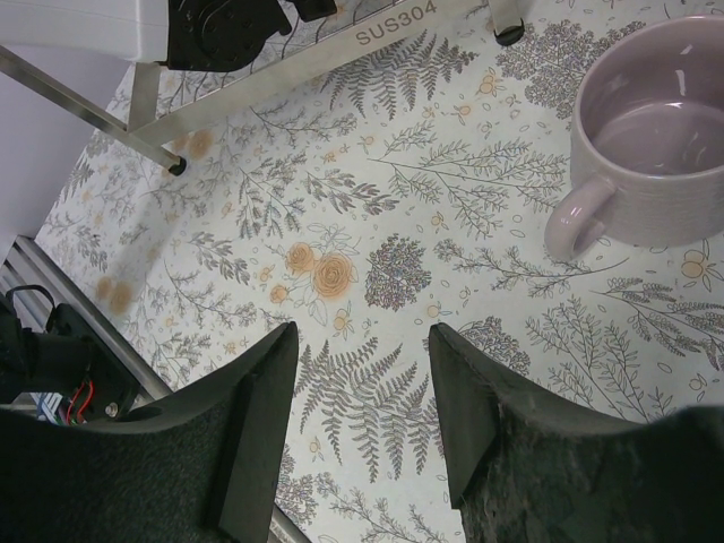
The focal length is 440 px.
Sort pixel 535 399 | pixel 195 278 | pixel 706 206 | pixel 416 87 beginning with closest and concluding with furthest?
pixel 535 399 < pixel 706 206 < pixel 416 87 < pixel 195 278

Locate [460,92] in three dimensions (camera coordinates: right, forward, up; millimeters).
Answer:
(79, 368, 154)

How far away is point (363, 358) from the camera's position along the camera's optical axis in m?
0.349

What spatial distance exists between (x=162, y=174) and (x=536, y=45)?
0.432 meters

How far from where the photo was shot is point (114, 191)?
22.68 inches

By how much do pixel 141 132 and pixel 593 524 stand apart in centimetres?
51.6

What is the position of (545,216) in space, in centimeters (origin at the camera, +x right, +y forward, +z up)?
(12.7, 31.1, 4.2)

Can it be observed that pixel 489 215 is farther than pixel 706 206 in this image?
Yes

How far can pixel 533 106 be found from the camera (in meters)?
0.335

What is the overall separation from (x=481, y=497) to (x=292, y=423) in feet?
0.988

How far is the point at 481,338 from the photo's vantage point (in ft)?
1.019

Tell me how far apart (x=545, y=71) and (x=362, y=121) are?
0.523 feet

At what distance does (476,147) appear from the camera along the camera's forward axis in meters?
0.349

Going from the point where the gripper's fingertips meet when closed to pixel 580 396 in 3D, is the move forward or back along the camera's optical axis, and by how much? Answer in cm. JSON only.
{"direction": "forward", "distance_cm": 12.4}

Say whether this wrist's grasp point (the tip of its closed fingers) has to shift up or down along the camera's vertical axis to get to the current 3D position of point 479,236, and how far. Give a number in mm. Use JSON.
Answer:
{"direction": "up", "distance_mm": 48}

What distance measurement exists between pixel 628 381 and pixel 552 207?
124 millimetres

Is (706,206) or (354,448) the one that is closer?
(706,206)

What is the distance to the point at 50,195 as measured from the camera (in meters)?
0.677

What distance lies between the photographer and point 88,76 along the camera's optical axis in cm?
63.6

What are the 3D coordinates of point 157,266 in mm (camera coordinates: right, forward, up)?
(-235, 497, 12)

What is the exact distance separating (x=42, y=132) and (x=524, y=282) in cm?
69.5

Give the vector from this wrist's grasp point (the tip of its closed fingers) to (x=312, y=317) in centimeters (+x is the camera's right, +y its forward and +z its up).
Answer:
(-4.5, 23.2, -1.6)

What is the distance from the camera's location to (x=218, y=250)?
1.497ft

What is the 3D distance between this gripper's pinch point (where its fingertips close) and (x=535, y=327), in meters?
0.186

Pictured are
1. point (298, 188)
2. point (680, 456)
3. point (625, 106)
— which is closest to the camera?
point (680, 456)

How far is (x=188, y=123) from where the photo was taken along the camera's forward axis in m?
0.437

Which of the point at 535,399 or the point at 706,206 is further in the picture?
the point at 706,206
